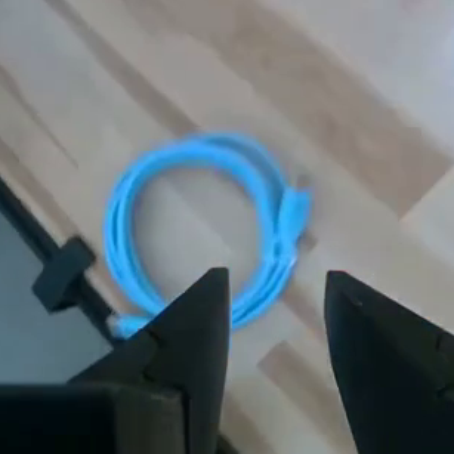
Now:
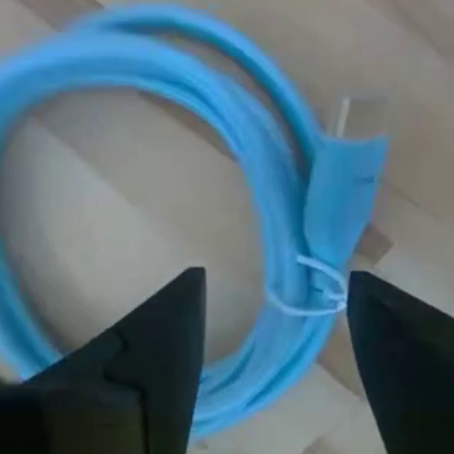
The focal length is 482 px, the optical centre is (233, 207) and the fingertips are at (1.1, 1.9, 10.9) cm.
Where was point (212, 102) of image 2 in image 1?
[243, 172]
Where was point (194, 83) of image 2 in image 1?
[237, 165]
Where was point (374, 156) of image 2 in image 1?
[307, 198]
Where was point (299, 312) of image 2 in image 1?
[271, 260]
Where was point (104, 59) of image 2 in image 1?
[200, 152]
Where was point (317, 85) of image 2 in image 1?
[285, 167]
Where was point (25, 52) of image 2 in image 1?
[166, 147]
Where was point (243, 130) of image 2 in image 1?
[256, 186]
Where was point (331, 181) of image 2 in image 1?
[289, 207]
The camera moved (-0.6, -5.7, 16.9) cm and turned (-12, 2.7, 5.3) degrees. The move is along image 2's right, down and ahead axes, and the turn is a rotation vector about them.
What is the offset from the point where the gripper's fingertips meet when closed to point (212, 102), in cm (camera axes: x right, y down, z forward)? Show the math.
Match in image 1: (243, 172)
Lens distortion: small
With the camera's turn undone = (243, 172) rotated by (12, -2.7, -5.3) degrees = (212, 68)
Disparity in y = 68 - 102 = -34 px
Pixels from centre = 68 - 207 = -139 px
Depth = (focal length · move down - pixels from centre · move ahead) / disparity = (482 · (-5.7) - (-139) · 16.9) / (-34) = (-2747.4 - (-2349.1)) / (-34) = -398.3 / (-34) = 11.7 cm
Right of the camera = (x - centre x) · depth / focal length = (212 - 233) · 11.7 / 482 = -0.5 cm
Down from the camera = (y - centre y) · depth / focal length = (102 - 207) · 11.7 / 482 = -2.5 cm
From the fingertips = (right, down, depth) - fingertips = (-0.5, -2.5, 11.7) - (1.1, 1.9, 10.9) = (-1.6, -4.4, 0.8) cm
If I closed now, would that point be between the fingertips? no
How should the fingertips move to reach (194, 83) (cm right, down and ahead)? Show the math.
Match in image 1: (237, 165)
Lens distortion: small
With the camera's turn undone = (237, 165) rotated by (12, -2.7, -5.3) degrees = (205, 61)
Disparity in y = 61 - 83 = -22 px
Pixels from centre = 61 - 207 = -146 px
Depth = (focal length · move down - pixels from centre · move ahead) / disparity = (482 · (-5.7) - (-146) · 16.9) / (-22) = (-2747.4 - (-2467.4)) / (-22) = -280 / (-22) = 12.7 cm
Right of the camera = (x - centre x) · depth / focal length = (194 - 233) · 12.7 / 482 = -1.0 cm
Down from the camera = (y - centre y) · depth / focal length = (83 - 207) · 12.7 / 482 = -3.3 cm
From the fingertips = (right, down, depth) - fingertips = (-1.0, -3.3, 12.7) - (1.1, 1.9, 10.9) = (-2.1, -5.2, 1.8) cm
If I closed now, would that point be between the fingertips? no
